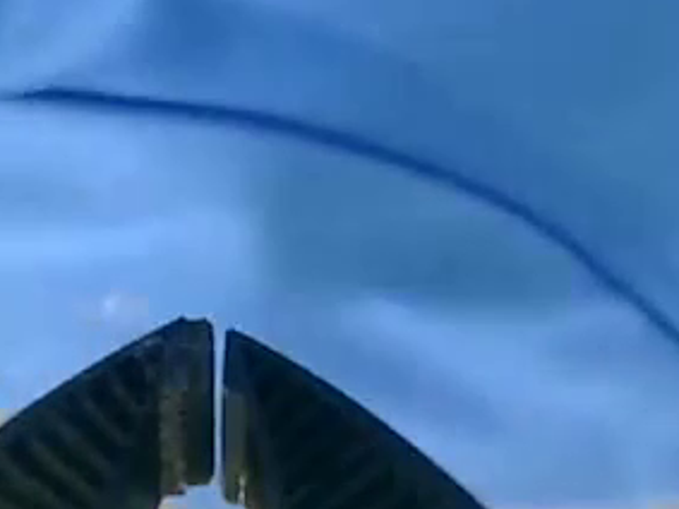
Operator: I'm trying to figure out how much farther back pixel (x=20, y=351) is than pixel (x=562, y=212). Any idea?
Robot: 4.6 centimeters
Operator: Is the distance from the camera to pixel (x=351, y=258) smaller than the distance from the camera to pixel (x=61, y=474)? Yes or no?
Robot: No
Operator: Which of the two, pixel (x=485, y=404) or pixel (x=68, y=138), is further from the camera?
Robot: Pixel (x=485, y=404)
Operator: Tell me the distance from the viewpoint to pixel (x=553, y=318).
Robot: 14.9 centimeters
